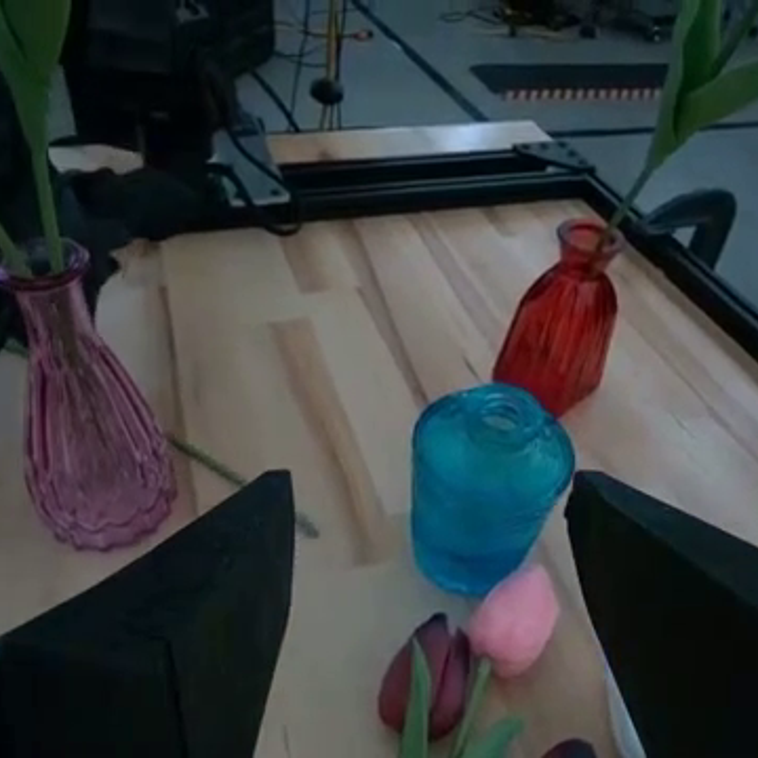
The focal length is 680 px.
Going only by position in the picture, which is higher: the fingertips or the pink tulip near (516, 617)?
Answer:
The fingertips.
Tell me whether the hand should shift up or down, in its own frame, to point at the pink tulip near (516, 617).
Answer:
Down.
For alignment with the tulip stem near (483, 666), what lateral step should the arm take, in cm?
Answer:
3.4 centimeters to the right.
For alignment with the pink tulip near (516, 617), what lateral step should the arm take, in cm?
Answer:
4.9 centimeters to the right.
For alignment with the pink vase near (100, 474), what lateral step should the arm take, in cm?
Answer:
13.5 centimeters to the left.
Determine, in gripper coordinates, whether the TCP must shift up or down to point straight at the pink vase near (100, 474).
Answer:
Down.
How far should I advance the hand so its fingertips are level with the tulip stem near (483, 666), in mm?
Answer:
126 millimeters.
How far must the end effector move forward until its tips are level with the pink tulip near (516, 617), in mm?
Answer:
138 millimeters.
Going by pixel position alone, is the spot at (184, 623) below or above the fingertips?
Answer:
Below.
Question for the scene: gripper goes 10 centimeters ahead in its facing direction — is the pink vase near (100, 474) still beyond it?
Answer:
Yes.
